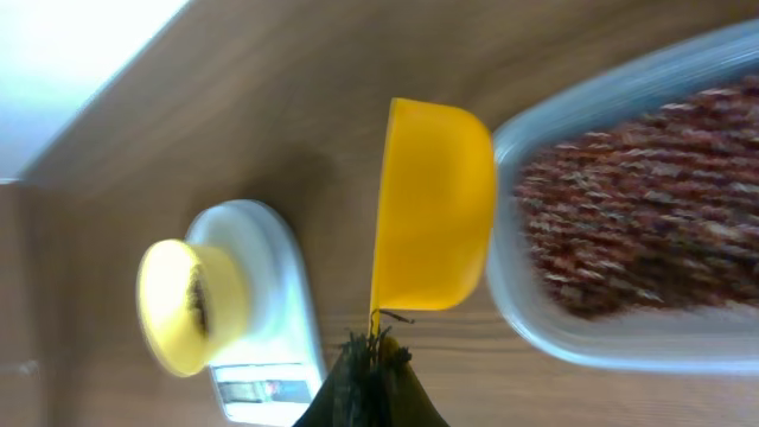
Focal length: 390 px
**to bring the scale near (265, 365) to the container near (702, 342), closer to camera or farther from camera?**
closer

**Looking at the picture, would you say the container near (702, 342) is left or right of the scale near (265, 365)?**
right

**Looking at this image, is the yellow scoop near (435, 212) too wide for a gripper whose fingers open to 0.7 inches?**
Yes.

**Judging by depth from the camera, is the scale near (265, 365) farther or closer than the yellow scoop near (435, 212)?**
farther

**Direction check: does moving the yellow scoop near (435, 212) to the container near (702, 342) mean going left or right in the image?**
right

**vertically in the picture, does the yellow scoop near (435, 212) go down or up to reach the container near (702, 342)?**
down

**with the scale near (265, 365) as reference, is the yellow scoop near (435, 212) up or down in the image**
up

